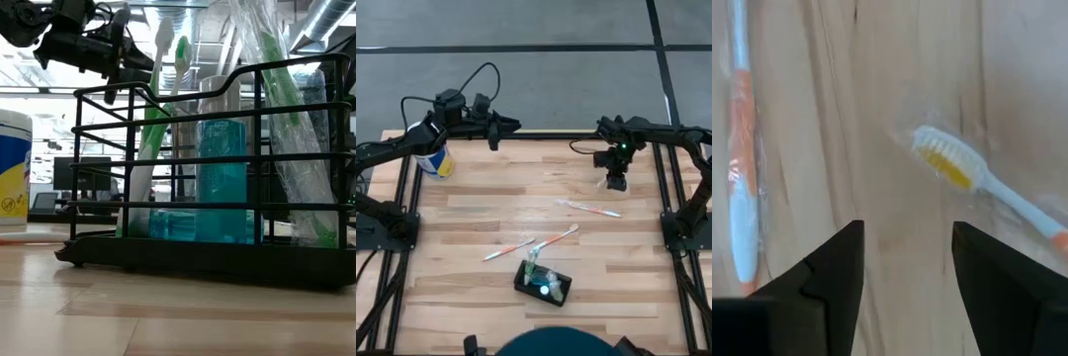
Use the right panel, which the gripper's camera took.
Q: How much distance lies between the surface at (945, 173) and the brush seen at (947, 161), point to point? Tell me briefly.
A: Approximately 0.005m.
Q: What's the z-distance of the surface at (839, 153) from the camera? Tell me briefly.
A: Estimated at 0.147m.
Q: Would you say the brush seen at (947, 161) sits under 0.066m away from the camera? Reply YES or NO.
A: NO.
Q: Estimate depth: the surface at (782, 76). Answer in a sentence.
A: The depth is 0.148m.
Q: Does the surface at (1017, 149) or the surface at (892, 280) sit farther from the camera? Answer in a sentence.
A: I think the surface at (892, 280).
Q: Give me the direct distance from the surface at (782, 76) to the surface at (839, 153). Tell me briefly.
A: roughly 0.045m
